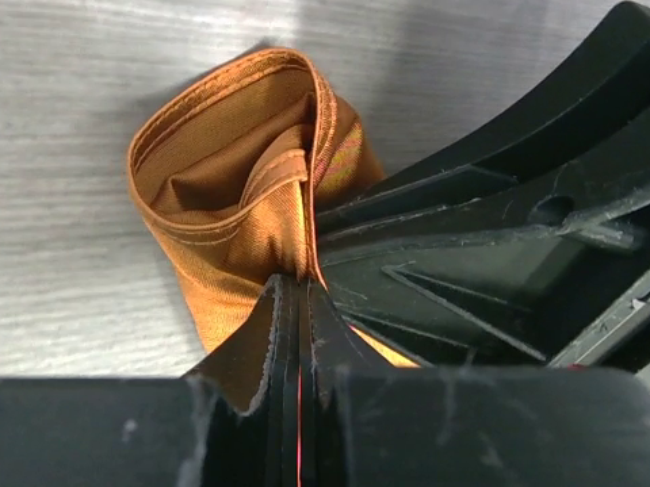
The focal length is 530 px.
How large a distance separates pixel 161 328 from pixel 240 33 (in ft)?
0.305

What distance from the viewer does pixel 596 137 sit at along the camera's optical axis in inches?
5.49

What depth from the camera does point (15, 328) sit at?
146 millimetres

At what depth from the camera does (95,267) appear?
0.149 metres

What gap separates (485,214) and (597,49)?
53 millimetres

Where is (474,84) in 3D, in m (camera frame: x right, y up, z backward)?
(0.053, 0.057, -0.188)

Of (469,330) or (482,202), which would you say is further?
(469,330)

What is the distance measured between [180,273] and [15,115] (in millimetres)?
60

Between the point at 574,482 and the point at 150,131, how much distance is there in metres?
0.132

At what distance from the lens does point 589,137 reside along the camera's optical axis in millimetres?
139

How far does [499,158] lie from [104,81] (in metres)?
0.104

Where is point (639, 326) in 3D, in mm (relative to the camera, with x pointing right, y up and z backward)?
(78, -21, -134)

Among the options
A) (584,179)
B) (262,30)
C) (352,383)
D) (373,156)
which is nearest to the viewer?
(352,383)

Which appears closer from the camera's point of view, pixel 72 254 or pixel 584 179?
pixel 584 179

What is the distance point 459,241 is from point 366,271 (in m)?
0.027

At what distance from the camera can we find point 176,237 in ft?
0.476

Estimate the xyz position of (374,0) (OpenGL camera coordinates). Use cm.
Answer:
(1.5, 7.2, -15.6)

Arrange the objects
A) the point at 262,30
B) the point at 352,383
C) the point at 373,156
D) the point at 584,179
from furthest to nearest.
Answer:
the point at 373,156 > the point at 262,30 > the point at 584,179 > the point at 352,383

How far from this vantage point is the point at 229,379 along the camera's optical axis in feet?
0.259

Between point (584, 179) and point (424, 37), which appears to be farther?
point (424, 37)

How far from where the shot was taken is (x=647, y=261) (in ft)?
0.390

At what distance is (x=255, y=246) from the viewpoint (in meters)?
0.146

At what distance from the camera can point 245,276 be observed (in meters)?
0.152
